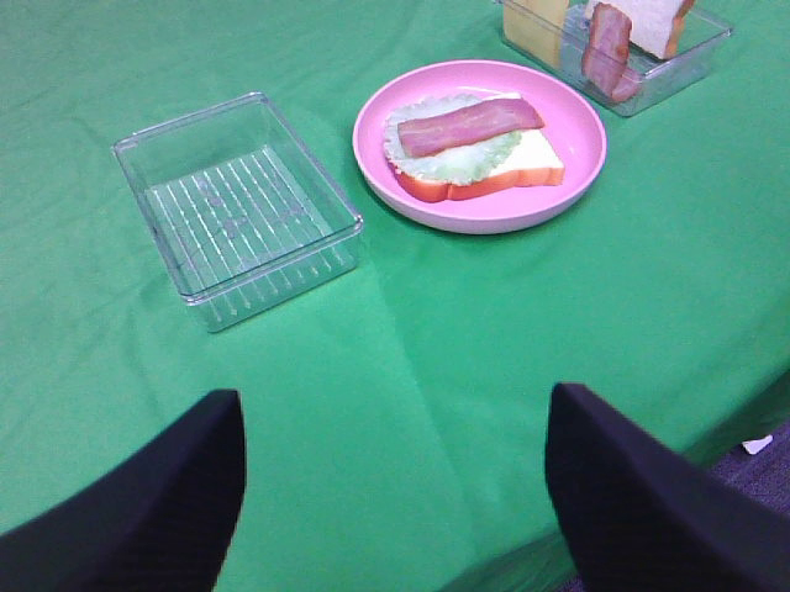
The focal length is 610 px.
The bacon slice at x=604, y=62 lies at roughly 0.55 meters from the camera.
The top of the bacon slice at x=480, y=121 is 0.03 meters above the table.
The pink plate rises 0.03 meters from the table.
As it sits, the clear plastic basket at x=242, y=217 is 0.05 meters tall.
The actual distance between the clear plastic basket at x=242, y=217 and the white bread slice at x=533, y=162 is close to 0.24 meters.
